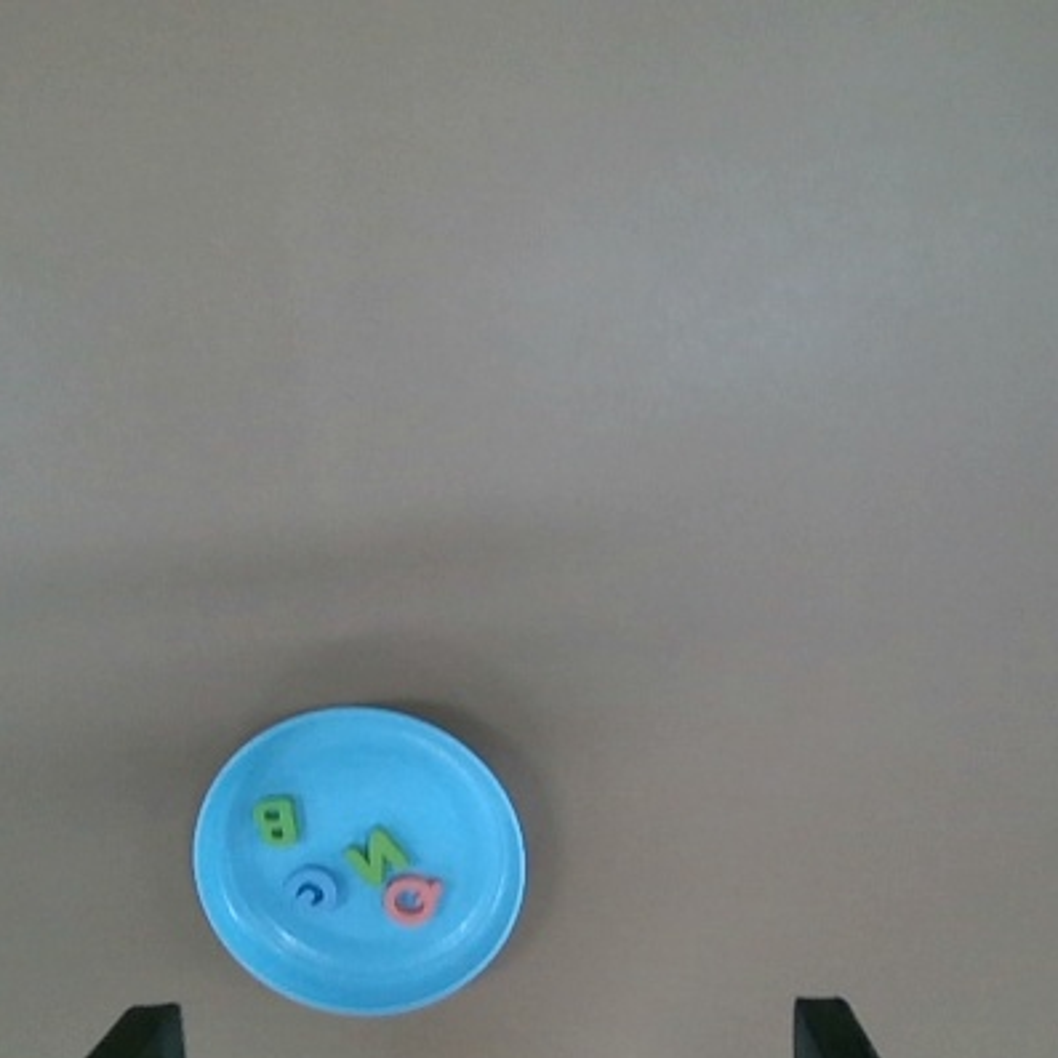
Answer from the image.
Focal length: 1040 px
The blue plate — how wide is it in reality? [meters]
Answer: Roughly 0.196 metres.
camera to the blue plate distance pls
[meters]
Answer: Roughly 0.634 metres.
